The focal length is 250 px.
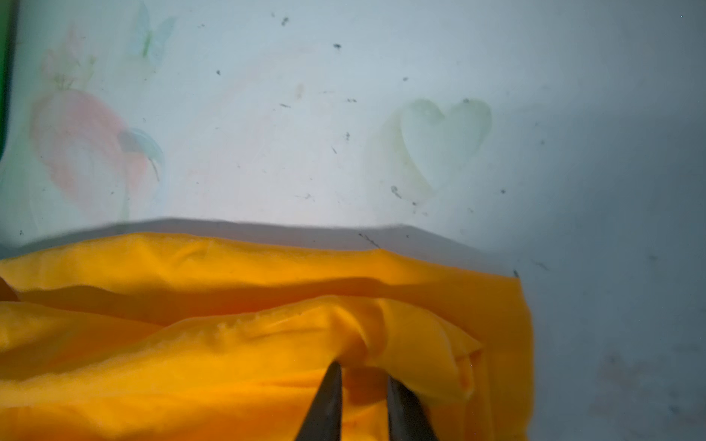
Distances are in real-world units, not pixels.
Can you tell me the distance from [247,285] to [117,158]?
0.465ft

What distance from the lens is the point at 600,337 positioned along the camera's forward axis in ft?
0.253

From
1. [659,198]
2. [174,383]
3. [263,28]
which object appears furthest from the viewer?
[263,28]

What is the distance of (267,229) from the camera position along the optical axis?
0.423 feet

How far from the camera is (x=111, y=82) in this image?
0.609 ft

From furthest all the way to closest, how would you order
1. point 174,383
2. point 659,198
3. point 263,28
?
point 263,28, point 174,383, point 659,198

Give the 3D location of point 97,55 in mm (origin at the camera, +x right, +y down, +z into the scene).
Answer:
(-183, -111, 193)

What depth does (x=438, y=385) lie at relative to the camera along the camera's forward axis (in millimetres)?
75

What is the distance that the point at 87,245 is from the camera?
0.513 ft

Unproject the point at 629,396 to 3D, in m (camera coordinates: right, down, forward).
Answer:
(0.086, 0.051, 0.074)

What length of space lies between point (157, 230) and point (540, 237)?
20.0 centimetres

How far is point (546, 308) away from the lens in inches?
3.28

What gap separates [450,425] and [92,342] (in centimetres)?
18.7

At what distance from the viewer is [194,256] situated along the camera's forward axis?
0.424 feet

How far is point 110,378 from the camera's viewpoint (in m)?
0.124

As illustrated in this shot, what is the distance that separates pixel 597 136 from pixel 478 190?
0.125ft

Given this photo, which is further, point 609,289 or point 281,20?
point 281,20

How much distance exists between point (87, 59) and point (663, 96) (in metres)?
0.322

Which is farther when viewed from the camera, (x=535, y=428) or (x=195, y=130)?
(x=195, y=130)

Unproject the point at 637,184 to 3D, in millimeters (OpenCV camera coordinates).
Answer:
(88, -10, 76)

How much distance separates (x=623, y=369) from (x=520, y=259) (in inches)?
1.63

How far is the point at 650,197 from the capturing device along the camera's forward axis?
0.075 m

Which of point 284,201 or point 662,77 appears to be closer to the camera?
point 662,77
